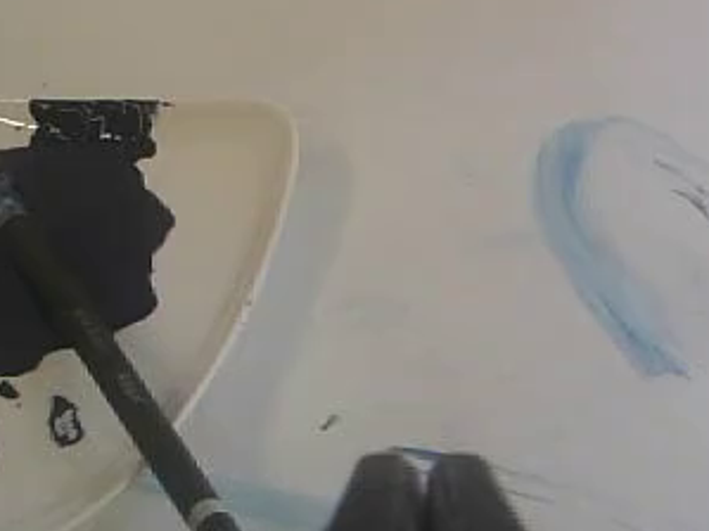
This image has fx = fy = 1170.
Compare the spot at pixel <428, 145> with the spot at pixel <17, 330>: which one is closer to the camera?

the spot at pixel <17, 330>

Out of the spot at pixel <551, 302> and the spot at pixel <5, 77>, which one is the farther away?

the spot at pixel <5, 77>

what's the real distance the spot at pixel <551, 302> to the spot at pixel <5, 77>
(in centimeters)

30.9 centimetres

